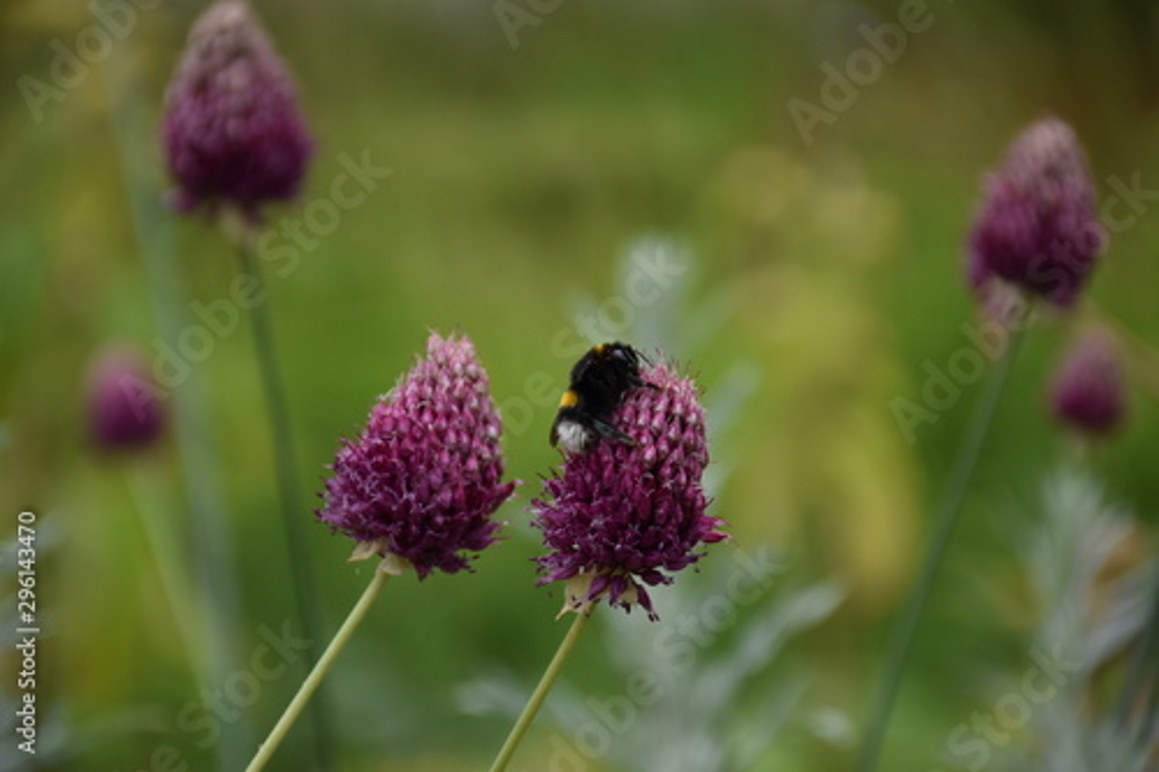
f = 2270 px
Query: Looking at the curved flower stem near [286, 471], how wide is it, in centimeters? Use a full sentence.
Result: The curved flower stem near [286, 471] is approximately 0.3 cm in width.
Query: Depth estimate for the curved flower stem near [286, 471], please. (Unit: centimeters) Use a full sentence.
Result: From the lens, the curved flower stem near [286, 471] is about 41.7 cm away.
